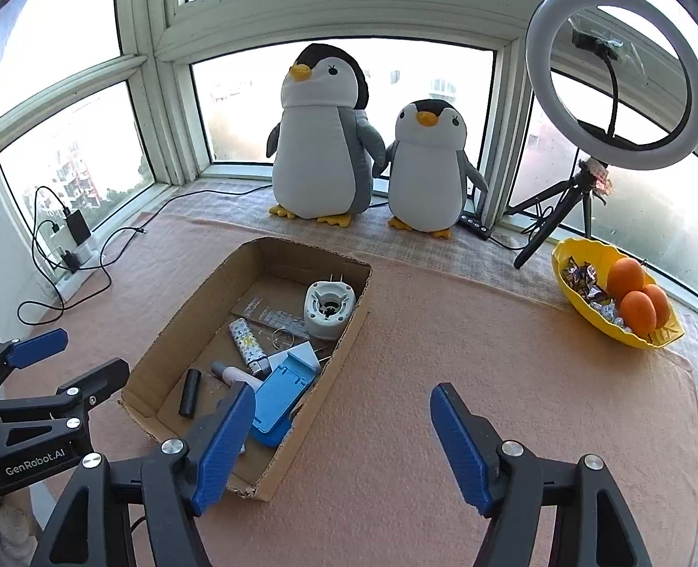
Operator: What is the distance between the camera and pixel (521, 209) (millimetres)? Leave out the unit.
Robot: 461
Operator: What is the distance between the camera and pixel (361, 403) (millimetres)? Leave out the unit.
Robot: 283
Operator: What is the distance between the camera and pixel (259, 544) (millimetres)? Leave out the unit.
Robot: 180
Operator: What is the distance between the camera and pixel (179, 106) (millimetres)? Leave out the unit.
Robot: 548
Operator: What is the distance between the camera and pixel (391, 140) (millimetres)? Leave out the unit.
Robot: 469
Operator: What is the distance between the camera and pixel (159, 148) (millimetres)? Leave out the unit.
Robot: 592
